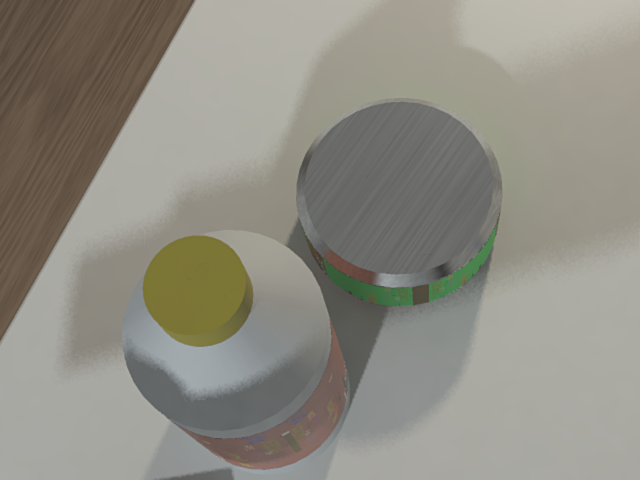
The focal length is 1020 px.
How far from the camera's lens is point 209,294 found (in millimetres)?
289

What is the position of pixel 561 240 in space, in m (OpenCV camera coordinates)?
(0.104, 0.000, 0.437)

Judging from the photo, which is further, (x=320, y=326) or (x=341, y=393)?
(x=341, y=393)

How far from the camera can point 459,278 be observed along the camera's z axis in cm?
41.7

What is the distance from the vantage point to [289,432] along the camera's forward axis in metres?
0.350

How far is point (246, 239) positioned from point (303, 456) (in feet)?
0.352

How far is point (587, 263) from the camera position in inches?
17.02

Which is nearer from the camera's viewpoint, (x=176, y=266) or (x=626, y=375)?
(x=176, y=266)

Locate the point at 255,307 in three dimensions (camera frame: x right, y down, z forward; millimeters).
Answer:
(-19, 20, 305)

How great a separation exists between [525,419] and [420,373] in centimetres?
4.6

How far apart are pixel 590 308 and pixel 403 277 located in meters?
0.084

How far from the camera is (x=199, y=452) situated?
1.381ft

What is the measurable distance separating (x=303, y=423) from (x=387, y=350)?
0.084m

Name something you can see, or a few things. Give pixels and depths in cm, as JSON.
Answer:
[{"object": "can", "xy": [399, 201], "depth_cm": 41.3}]

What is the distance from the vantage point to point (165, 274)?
11.50 inches

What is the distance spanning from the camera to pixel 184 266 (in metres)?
0.292

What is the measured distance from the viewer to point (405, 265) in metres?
0.403

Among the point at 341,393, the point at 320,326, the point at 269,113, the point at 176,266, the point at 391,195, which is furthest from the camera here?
the point at 269,113
